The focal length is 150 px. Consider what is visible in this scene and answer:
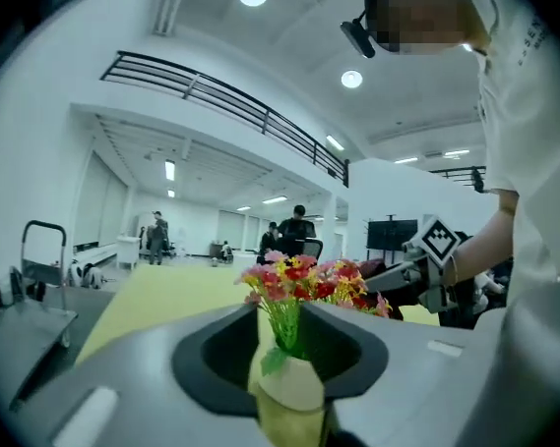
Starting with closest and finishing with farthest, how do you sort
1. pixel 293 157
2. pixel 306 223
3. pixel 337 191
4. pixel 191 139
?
pixel 306 223 → pixel 191 139 → pixel 293 157 → pixel 337 191

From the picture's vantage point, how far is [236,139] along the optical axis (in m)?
2.209

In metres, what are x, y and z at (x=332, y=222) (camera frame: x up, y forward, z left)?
(0.034, 3.900, -1.410)

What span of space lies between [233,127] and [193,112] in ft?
2.193

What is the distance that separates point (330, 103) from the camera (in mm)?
4072

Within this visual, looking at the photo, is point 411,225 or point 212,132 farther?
point 411,225

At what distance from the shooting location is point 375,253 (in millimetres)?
3229

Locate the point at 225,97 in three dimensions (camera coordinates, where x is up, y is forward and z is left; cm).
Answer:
(236.1, 223.2, 99.8)

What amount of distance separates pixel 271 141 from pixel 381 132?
5.558m

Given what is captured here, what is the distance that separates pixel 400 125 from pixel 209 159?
6.831 meters

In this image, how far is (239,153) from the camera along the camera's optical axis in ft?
8.296

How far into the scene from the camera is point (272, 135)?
2.946 m

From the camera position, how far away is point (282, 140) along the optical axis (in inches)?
123.95

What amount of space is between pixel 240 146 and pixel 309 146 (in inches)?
84.92

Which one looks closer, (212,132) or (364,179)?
(212,132)

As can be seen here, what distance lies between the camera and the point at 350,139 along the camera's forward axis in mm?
5153

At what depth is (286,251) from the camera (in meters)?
1.571

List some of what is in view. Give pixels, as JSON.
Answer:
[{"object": "flower pot", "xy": [298, 382]}]
